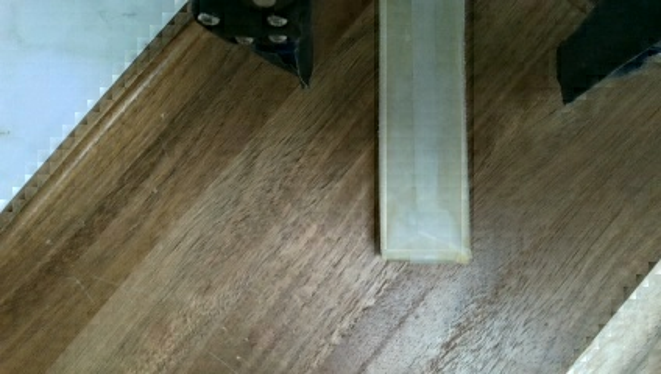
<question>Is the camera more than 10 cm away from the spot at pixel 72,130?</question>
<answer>Yes</answer>
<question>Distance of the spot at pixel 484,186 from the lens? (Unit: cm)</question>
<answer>The spot at pixel 484,186 sits 20.1 cm from the camera.</answer>
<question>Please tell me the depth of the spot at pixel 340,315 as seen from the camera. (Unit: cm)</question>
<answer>The distance from the camera to the spot at pixel 340,315 is 20.1 cm.</answer>
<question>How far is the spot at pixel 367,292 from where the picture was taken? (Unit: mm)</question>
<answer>From the lens, the spot at pixel 367,292 is about 201 mm away.</answer>
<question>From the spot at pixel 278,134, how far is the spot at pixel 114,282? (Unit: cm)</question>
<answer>distance from the spot at pixel 278,134 to the spot at pixel 114,282 is roughly 9.6 cm</answer>
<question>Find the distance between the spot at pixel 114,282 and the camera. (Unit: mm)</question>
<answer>In camera coordinates, the spot at pixel 114,282 has a depth of 211 mm.</answer>
